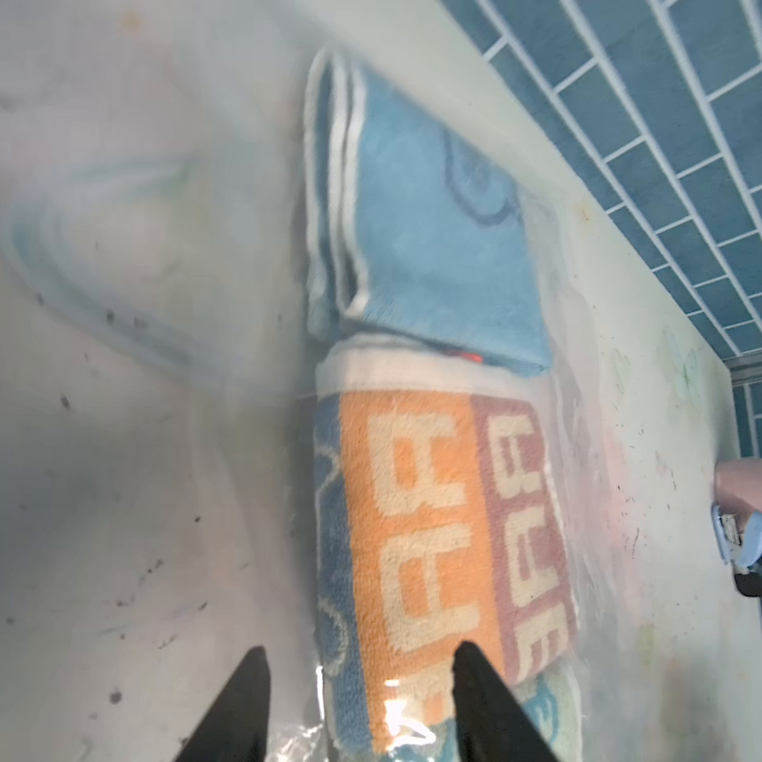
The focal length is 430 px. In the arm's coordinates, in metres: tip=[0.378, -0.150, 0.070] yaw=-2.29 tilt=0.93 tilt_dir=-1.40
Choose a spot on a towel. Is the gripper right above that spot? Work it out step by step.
Towel: pixel (420, 265)
Where the gripper would land: (240, 601)
Gap right in the picture ≈ 0.066 m
Gap up in the picture ≈ 0.127 m
Picture right, in the arm's axes = (cos(yaw), sin(yaw)) = (cos(-2.29), sin(-2.29)) = (-0.659, -0.752)
Picture up, in the arm's axes = (-sin(yaw), cos(yaw)) = (0.752, -0.659)
Move = gap right × picture right + gap up × picture up = 0.066 × (-0.659, -0.752) + 0.127 × (0.752, -0.659) = (0.052, -0.133) m
Goal = tip + move = (0.378, -0.150) + (0.052, -0.133) = (0.430, -0.283) m
Distance to move = √(0.052² + (-0.133)²) = 0.143 m
Lined up (within 0.02 m)? 0.143 ≥ 0.02, so no
